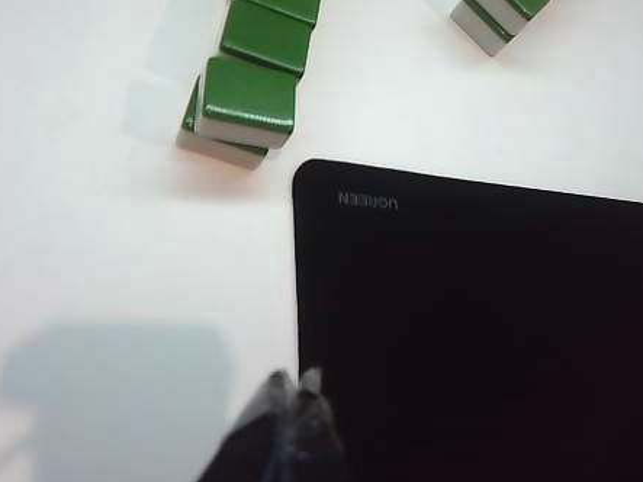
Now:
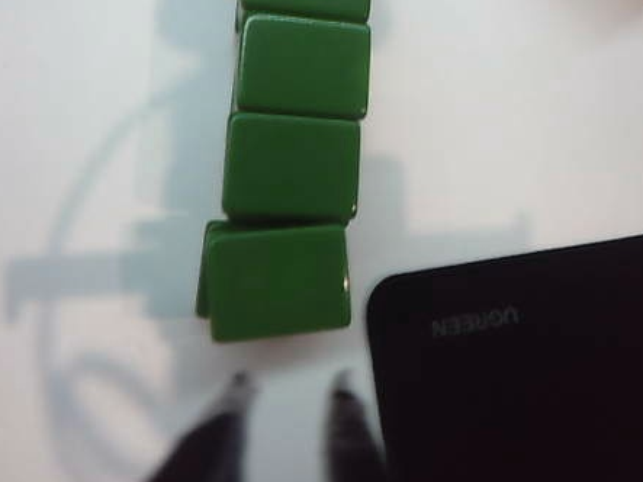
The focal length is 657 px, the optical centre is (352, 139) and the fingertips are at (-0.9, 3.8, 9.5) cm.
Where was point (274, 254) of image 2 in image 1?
[251, 77]
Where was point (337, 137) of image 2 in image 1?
[297, 29]
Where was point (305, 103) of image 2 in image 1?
[279, 6]
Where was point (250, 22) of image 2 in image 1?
out of view
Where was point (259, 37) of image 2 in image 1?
out of view
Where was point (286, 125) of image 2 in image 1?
[266, 13]
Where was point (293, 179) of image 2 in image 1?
[267, 41]
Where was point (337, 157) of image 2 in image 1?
[295, 39]
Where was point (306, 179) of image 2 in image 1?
[275, 44]
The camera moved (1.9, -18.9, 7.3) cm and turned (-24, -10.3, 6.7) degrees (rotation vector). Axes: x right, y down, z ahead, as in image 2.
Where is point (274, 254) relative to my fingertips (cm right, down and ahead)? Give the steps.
Same point in image 1: (251, 77)
Lens distortion: small
With the camera's turn undone = (251, 77) rotated by (24, 10.3, -6.7) degrees = (341, -221)
Disparity in y = -221 - 254 = -475 px
Pixels from centre = -221 - 139 = -360 px
Depth = (focal length * move down - pixels from centre * move ahead) / disparity = (657 * (-18.9) - (-360) * 7.3) / (-475) = (-12417.3 - (-2628)) / (-475) = -9789.3 / (-475) = 20.6 cm
Right of the camera = (x - centre x) * depth / focal length = (274 - 352) * 20.6 / 657 = -2.4 cm
Down from the camera = (y - centre y) * depth / focal length = (254 - 139) * 20.6 / 657 = 3.6 cm
Offset = (right, down, depth) - fingertips = (-2.4, 3.6, 20.6) - (-0.9, 3.8, 9.5) = (-1.5, -0.2, 11.1) cm
If I closed now, would that point be between the fingertips? no
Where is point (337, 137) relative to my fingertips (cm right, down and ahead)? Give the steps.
Same point in image 1: (297, 29)
Lens distortion: small
With the camera's turn undone = (297, 29) rotated by (24, 10.3, -6.7) degrees = (385, -294)
Disparity in y = -294 - 137 = -431 px
Pixels from centre = -294 - 139 = -433 px
Depth = (focal length * move down - pixels from centre * move ahead) / disparity = (657 * (-18.9) - (-433) * 7.3) / (-431) = (-12417.3 - (-3160.9)) / (-431) = -9256.4 / (-431) = 21.5 cm
Right of the camera = (x - centre x) * depth / focal length = (337 - 352) * 21.5 / 657 = -0.5 cm
Down from the camera = (y - centre y) * depth / focal length = (137 - 139) * 21.5 / 657 = -0.1 cm
Offset = (right, down, depth) - fingertips = (-0.5, -0.1, 21.5) - (-0.9, 3.8, 9.5) = (0.4, -3.9, 12.0) cm
If I closed now, would that point be between the fingertips? no
